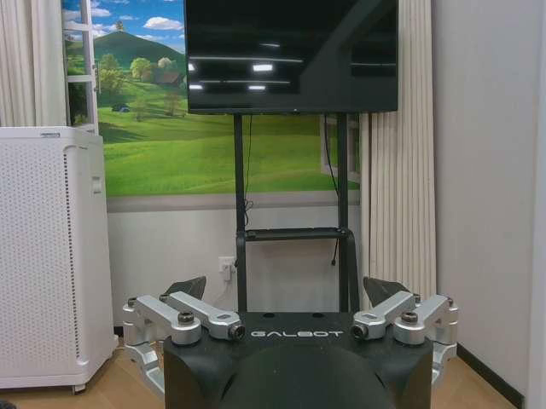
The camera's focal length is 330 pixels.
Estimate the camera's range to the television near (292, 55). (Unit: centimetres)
approx. 148 cm
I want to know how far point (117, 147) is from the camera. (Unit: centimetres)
approx. 174 cm
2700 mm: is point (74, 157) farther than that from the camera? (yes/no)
no
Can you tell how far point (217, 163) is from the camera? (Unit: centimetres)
approx. 176 cm
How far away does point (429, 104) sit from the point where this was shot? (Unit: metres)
approx. 1.60 m
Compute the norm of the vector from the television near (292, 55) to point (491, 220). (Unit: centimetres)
approx. 108 cm
